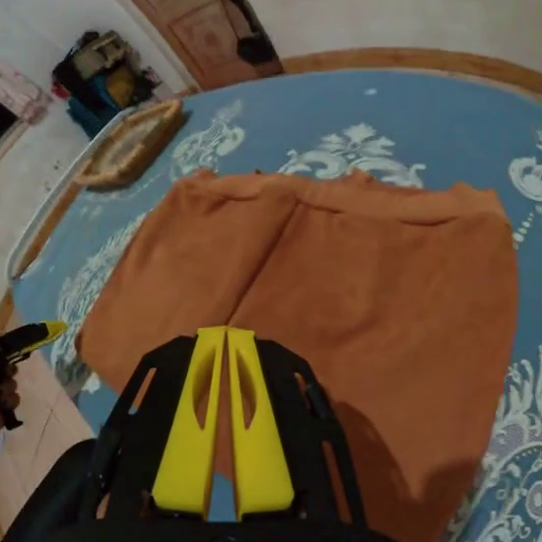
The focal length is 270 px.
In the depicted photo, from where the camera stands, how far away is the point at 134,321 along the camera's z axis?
17.19 inches

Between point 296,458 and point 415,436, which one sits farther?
point 415,436

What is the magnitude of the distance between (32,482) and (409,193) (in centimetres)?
236.5

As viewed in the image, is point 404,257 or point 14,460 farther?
point 14,460

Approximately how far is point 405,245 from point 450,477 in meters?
0.267

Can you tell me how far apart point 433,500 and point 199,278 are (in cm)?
42.2

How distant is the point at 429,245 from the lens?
329mm

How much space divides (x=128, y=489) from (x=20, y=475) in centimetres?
242.1

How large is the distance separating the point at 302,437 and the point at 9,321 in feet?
11.624

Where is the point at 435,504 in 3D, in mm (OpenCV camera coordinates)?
(176, 207, 181)

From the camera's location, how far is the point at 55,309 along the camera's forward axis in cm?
61.0

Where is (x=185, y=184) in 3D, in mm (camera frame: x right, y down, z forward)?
(-168, -183, 548)

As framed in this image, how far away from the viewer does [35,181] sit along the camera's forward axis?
2372mm

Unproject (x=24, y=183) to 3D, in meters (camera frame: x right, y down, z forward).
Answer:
(-2.631, -1.175, 2.255)

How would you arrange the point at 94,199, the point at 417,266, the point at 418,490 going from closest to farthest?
the point at 418,490, the point at 417,266, the point at 94,199

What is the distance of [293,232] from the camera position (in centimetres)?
41.0

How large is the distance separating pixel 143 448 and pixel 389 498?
0.272 meters

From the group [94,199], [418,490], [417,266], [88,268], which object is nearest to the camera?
[418,490]

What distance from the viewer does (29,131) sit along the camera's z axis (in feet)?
7.193

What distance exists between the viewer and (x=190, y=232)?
1.609 feet

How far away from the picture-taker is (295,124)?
2.034 feet

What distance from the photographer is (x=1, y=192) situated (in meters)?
2.042

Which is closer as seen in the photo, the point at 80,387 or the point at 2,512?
the point at 80,387
